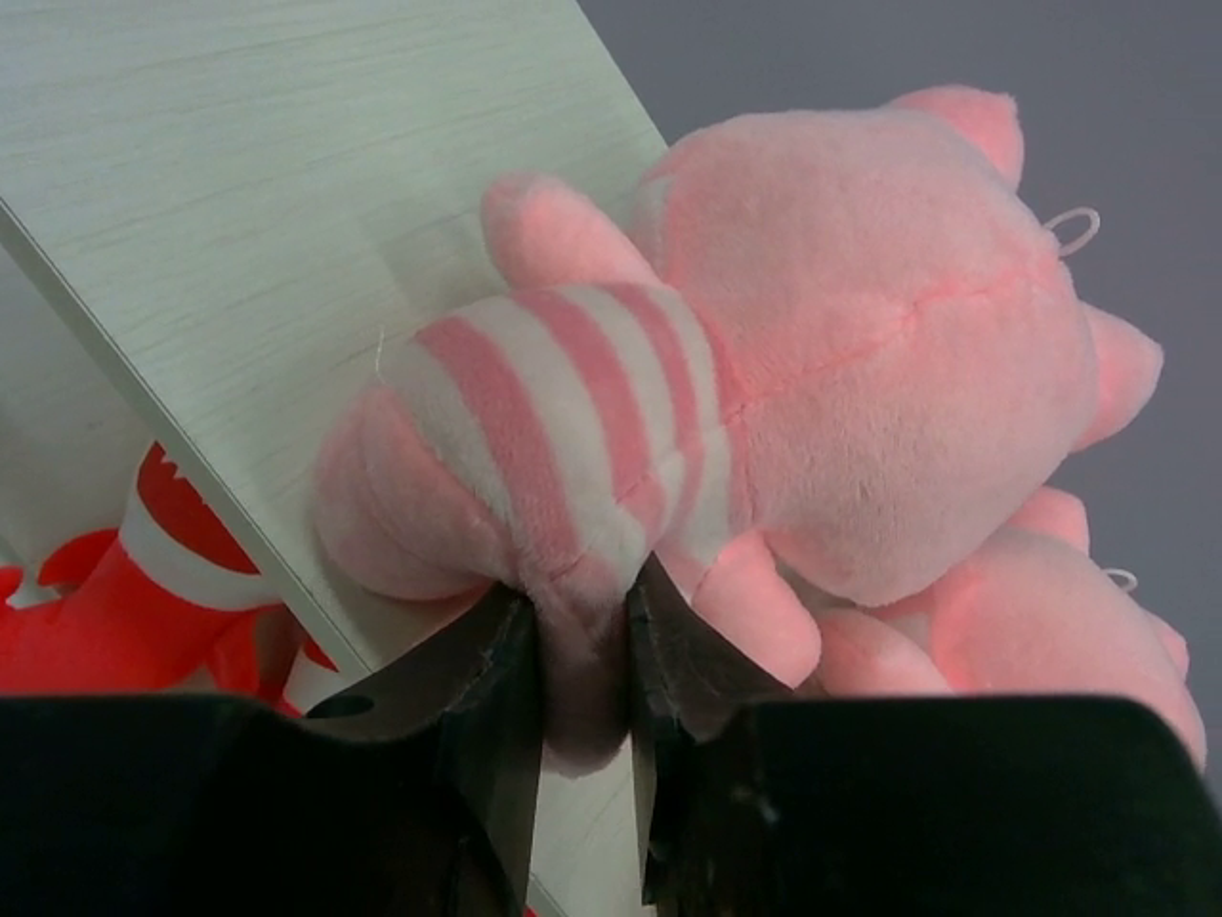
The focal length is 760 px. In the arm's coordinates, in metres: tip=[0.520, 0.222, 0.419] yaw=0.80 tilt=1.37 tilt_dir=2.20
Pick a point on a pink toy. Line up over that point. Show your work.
Pink toy: at (833, 354)
Spot straight below the gripper: (588, 561)
Offset right in the picture ≈ 0.024 m
Offset up in the picture ≈ 0.034 m
Picture right, in the arm's axes = (cos(yaw), sin(yaw)) = (cos(0.80), sin(0.80)) = (0.697, 0.717)
Picture up, in the arm's axes = (-sin(yaw), cos(yaw)) = (-0.717, 0.697)
Move = offset right × picture right + offset up × picture up = 0.024 × (0.697, 0.717) + 0.034 × (-0.717, 0.697) = (-0.008, 0.041) m
New position = tip + move = (0.520, 0.222) + (-0.008, 0.041) = (0.512, 0.263) m
Distance to move = √((-0.008)² + 0.041²) = 0.042 m
Lined up before moving (within 0.02 m)? 0.042 ≥ 0.02, so no
